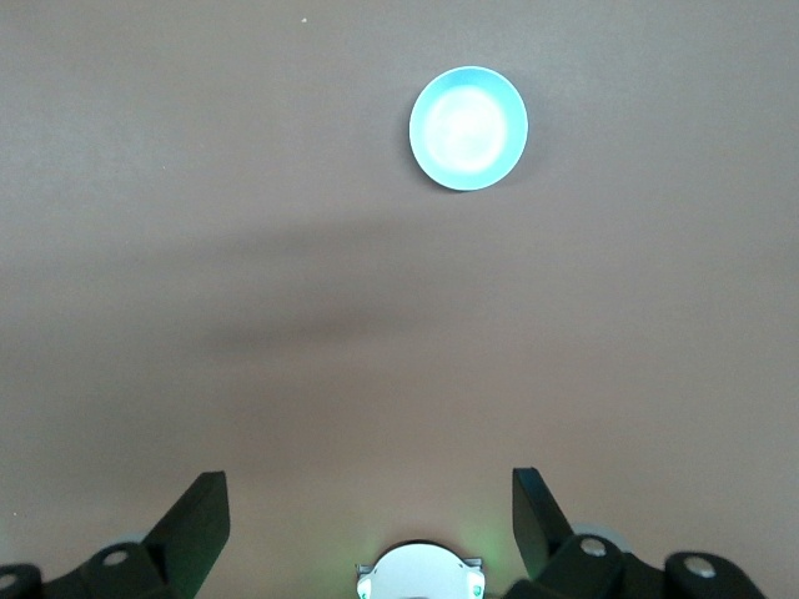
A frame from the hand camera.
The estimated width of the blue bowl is 122 mm.
